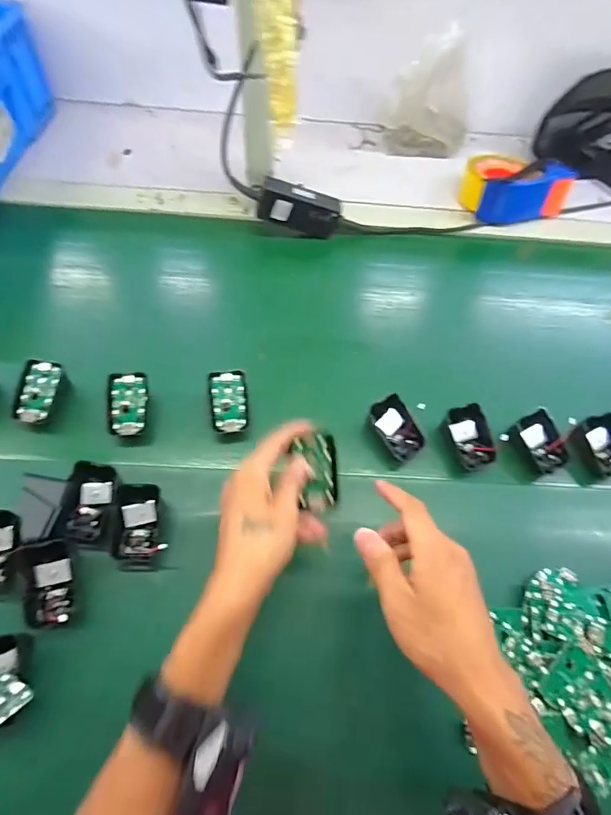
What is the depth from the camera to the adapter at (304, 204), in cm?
63.1
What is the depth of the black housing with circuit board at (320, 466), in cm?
40.1
